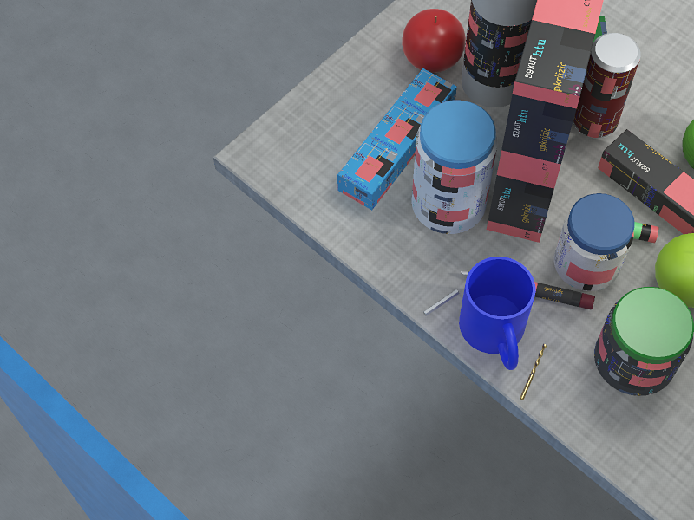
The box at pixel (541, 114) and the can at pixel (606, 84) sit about 21 centimetres from each other.
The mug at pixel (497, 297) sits 129 centimetres from the camera.
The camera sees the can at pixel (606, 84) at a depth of 129 centimetres.
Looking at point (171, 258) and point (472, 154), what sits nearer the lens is point (472, 154).
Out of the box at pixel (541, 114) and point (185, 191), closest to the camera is the box at pixel (541, 114).
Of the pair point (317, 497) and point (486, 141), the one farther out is point (317, 497).
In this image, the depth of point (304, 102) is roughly 141 centimetres.
